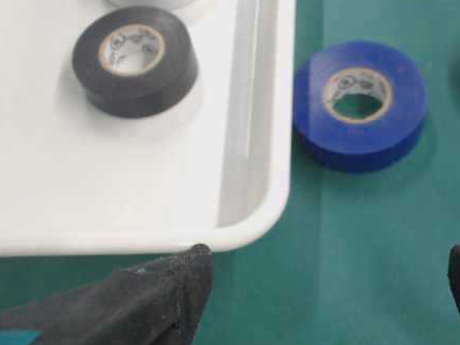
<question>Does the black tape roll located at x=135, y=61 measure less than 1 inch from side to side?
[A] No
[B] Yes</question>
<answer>A</answer>
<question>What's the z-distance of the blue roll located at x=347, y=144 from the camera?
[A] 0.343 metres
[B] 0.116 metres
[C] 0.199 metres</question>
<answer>A</answer>
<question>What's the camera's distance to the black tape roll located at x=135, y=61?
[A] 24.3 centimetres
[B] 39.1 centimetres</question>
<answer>B</answer>
